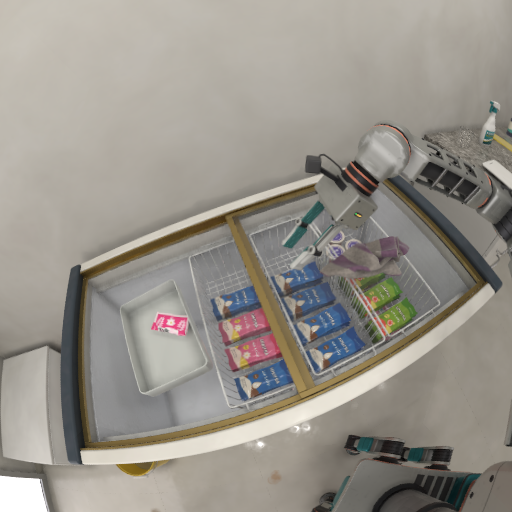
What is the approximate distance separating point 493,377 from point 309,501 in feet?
4.291

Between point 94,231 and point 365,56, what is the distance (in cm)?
114.4

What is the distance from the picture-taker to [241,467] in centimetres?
93.4

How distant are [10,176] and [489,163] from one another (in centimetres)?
187.8

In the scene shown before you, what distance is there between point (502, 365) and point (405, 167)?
171.6cm

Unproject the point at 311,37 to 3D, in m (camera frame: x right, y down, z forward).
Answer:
(0.165, -0.650, 0.518)

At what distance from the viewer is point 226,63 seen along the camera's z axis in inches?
20.83

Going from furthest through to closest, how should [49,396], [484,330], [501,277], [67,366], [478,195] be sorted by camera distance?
[501,277] > [484,330] > [49,396] > [67,366] > [478,195]

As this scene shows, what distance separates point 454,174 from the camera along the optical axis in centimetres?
30.8

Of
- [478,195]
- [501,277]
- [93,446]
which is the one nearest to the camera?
[478,195]

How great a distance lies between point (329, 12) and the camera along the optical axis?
457 millimetres

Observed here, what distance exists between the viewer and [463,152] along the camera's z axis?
31.78 inches

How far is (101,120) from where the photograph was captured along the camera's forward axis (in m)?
0.518

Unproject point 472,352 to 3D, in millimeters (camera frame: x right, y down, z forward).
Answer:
(1353, 603, 1037)

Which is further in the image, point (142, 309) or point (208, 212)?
point (208, 212)

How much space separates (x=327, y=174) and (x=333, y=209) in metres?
0.057

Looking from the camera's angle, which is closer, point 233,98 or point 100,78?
point 100,78

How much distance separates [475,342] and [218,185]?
1746mm

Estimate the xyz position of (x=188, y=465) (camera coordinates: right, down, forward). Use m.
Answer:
(-0.362, 1.123, 0.953)

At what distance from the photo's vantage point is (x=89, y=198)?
669mm

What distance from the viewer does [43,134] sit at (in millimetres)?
457

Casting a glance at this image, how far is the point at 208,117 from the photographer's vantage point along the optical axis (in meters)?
0.637
